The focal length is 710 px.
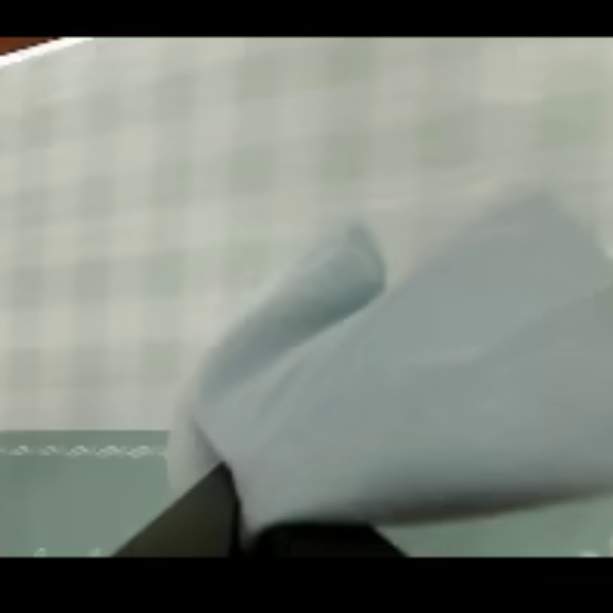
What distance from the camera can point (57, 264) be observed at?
26.51 inches

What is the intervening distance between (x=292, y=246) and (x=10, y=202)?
12.33 inches

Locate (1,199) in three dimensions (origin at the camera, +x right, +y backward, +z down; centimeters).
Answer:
(-30.9, -70.4, -10.9)

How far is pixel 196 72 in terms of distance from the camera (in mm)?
627

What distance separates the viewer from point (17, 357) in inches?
26.98

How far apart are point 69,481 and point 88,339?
0.137 meters

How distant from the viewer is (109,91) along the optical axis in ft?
2.171

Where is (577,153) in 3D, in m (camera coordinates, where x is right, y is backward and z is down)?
(0.185, -0.511, -0.105)

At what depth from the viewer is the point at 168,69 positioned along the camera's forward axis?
0.638 m

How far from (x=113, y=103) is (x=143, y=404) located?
0.282 meters

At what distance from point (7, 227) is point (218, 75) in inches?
10.51

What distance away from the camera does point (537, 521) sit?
0.503 meters

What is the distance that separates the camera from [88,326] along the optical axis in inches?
25.79

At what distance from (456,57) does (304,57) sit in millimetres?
122

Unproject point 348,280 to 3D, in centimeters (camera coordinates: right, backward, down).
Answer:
(3.2, -56.2, -2.1)

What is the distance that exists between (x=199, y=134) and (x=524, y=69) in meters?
0.266

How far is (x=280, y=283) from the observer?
0.585m

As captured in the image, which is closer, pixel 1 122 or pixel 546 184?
pixel 546 184

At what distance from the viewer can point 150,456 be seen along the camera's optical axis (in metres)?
0.621
